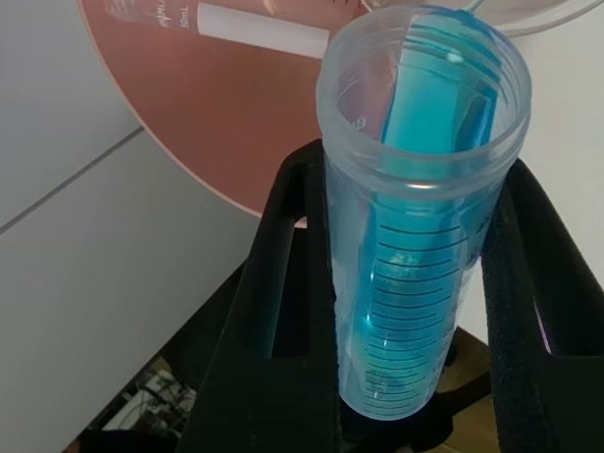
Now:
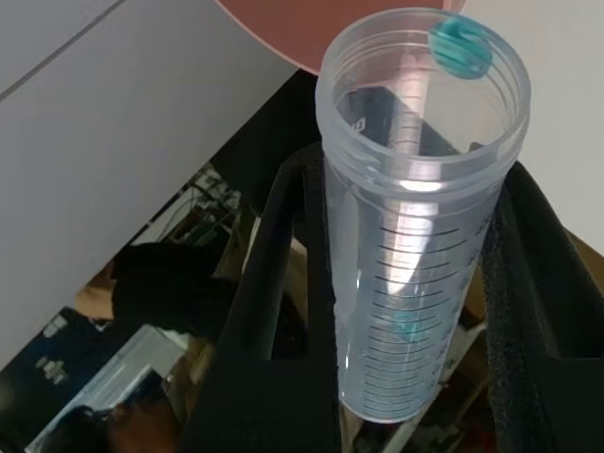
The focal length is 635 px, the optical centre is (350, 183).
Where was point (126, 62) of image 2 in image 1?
[81, 233]
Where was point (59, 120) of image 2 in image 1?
[5, 294]
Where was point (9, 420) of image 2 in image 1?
out of view
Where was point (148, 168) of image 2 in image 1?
[99, 349]
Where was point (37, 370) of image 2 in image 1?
out of view
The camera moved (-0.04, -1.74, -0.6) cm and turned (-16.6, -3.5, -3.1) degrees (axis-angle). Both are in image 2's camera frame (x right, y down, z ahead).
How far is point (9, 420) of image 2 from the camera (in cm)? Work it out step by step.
Same point in image 1: out of view, so can't triangulate
Depth ≈ 237.7 cm
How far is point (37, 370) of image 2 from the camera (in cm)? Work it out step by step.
Same point in image 1: out of view, so can't triangulate
Depth ≈ 244.2 cm
